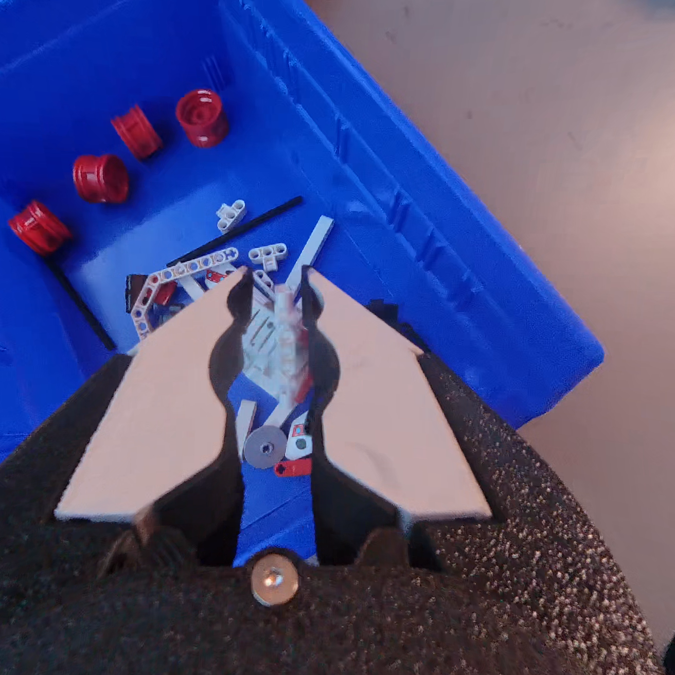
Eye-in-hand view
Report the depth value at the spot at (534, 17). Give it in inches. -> about 11.4 in
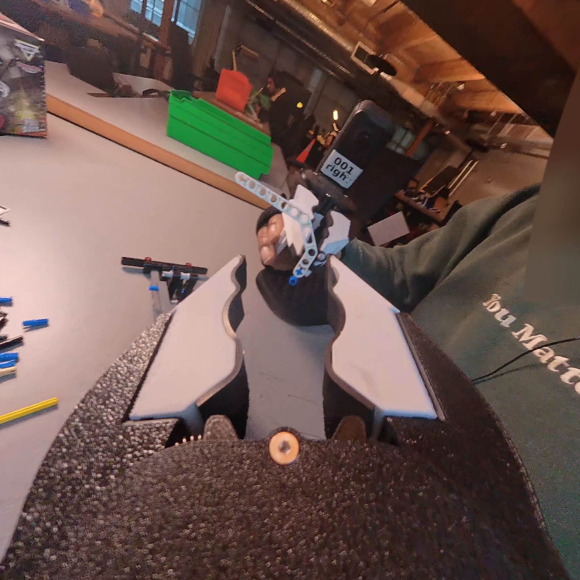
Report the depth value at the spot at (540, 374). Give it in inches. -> about 7.9 in
